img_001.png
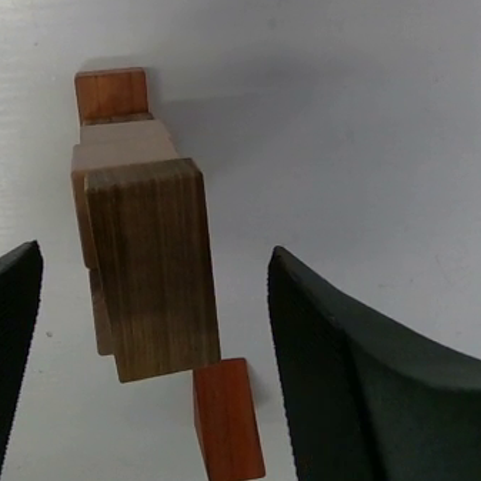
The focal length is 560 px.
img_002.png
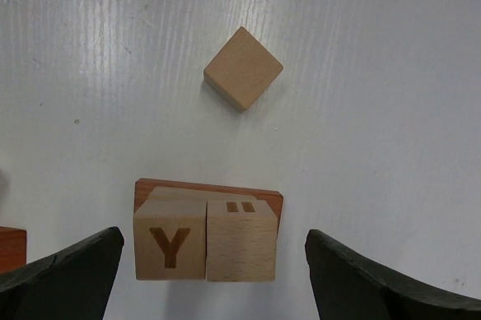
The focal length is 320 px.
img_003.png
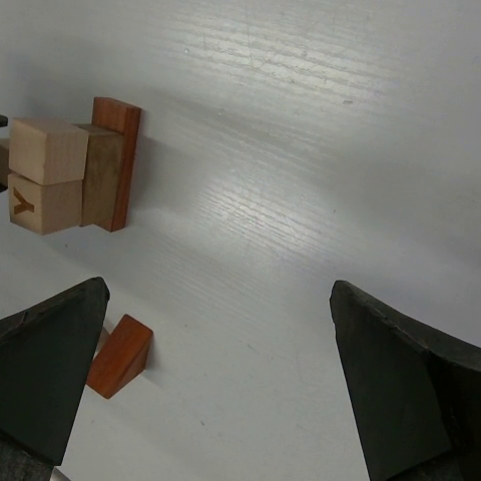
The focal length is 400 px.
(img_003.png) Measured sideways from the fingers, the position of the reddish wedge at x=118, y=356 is 0.08 metres to the left.
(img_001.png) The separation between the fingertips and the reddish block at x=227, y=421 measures 0.18 metres.
